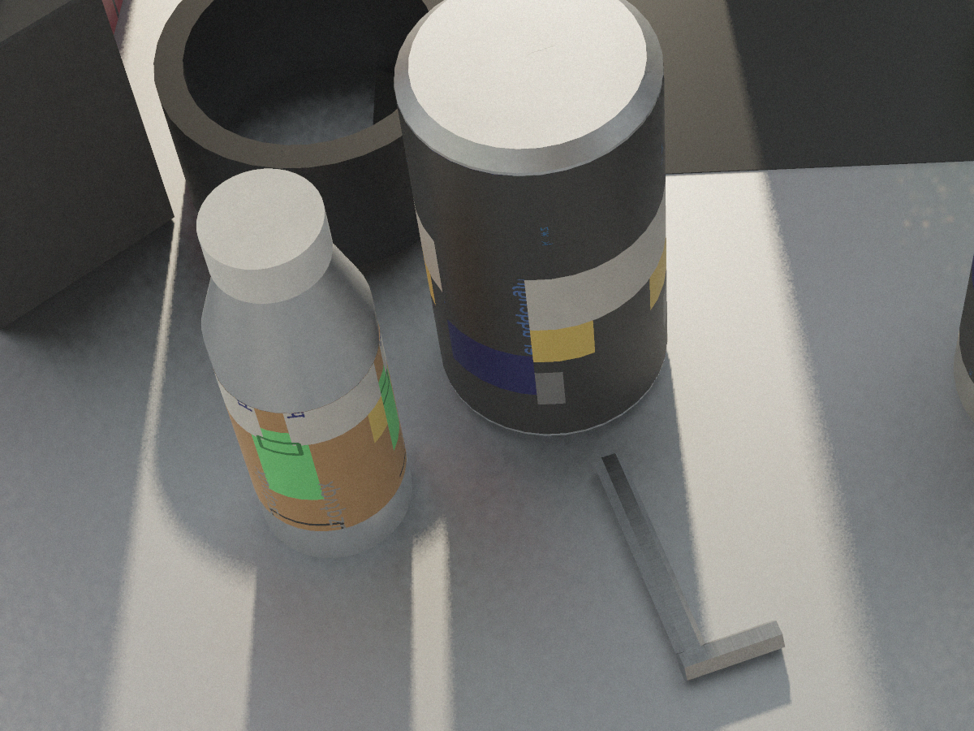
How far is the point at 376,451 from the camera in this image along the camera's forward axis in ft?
1.684

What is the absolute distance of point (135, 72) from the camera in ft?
2.151

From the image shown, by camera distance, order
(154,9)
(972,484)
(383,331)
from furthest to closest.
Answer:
(154,9) > (383,331) > (972,484)

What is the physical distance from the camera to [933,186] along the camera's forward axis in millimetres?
600

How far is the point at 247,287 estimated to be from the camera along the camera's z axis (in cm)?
45.3

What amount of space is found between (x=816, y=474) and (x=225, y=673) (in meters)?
0.170

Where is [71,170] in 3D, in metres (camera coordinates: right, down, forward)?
(-0.121, -0.057, 0.574)

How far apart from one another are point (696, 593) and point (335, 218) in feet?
0.506

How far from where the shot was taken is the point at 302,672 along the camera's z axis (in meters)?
0.524

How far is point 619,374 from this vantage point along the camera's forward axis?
21.29 inches

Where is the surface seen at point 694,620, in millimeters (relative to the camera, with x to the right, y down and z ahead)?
(55, 67, 519)

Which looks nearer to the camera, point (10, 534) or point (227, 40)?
point (10, 534)

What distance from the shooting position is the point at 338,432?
19.50 inches

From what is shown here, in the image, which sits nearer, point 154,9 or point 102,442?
point 102,442

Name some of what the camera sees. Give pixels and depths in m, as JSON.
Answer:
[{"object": "bottle", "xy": [301, 366], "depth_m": 0.471}, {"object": "hex key", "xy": [669, 589], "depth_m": 0.521}]

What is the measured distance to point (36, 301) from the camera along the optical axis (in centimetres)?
60.0

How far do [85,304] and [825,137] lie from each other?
0.768ft

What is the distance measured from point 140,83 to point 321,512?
0.198 meters
